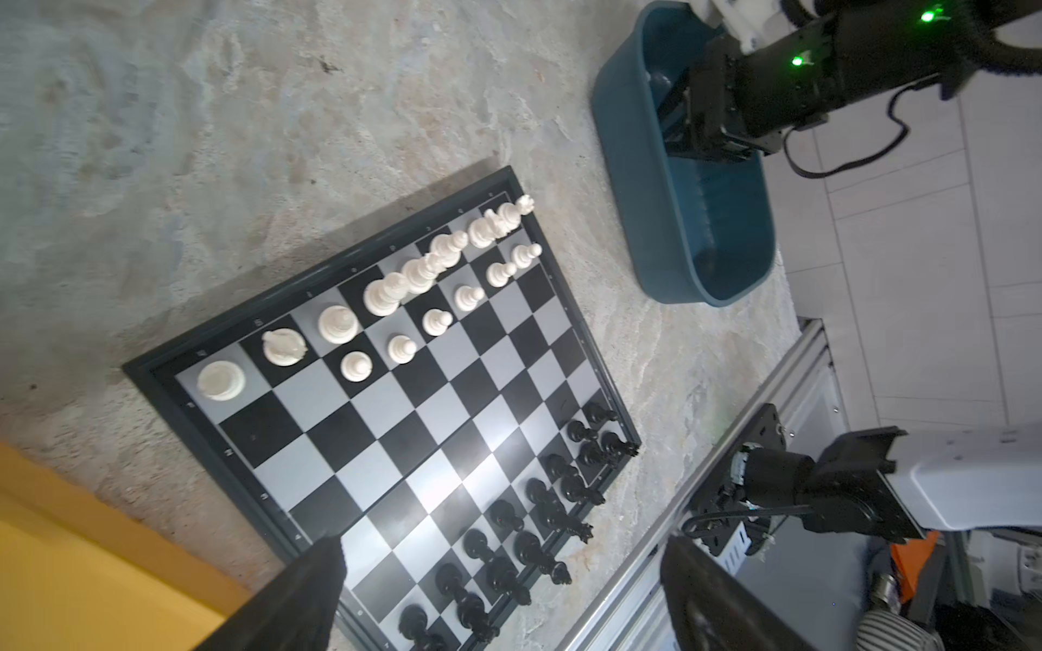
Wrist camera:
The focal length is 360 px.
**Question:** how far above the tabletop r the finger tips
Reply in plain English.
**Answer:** The drop is 6.4 inches.

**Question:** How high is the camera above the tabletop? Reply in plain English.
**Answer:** It's 9.7 inches up.

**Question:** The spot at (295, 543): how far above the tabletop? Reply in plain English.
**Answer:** Its height is 0.8 inches.

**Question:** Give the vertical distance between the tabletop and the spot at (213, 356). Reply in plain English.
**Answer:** It's 0.8 inches up.

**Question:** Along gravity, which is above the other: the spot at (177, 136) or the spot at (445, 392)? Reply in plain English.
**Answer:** It's the spot at (445, 392).

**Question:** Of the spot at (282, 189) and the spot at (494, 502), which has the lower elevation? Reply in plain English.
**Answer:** It's the spot at (282, 189).

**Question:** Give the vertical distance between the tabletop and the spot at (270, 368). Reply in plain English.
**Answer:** It's 0.8 inches up.

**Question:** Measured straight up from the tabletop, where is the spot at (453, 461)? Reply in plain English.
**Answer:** Its height is 0.8 inches.

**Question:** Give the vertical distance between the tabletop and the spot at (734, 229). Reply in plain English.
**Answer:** Its height is 1.2 inches.

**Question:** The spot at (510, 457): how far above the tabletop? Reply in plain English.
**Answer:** It's 0.8 inches up.

